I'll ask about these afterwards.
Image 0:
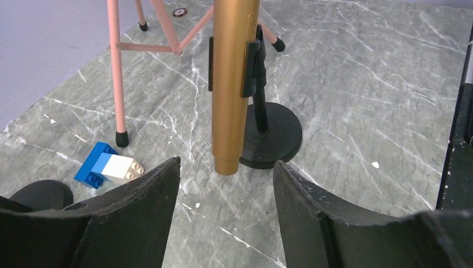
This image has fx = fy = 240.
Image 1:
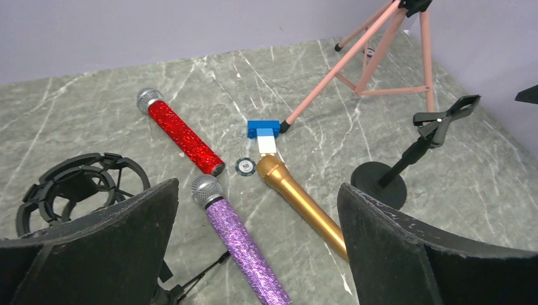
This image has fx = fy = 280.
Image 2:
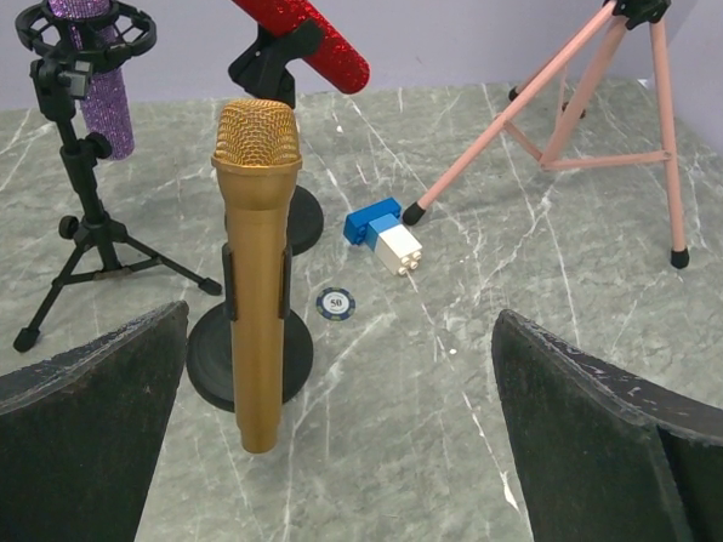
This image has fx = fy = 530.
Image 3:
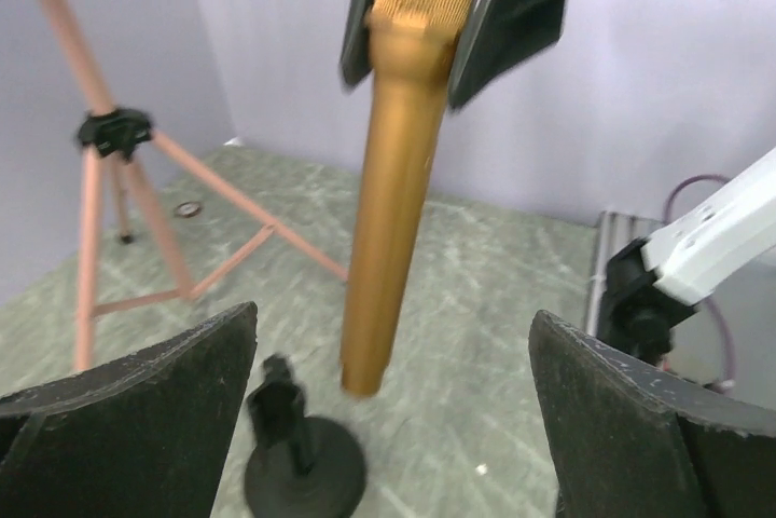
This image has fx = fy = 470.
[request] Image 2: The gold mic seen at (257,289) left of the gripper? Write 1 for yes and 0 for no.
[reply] 1
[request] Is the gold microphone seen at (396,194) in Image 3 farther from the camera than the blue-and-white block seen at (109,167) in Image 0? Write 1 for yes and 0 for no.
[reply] 0
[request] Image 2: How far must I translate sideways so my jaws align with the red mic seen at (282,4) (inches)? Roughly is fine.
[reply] 2 in left.
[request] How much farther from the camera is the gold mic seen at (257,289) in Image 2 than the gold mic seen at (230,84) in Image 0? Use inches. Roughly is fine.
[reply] 5 in.
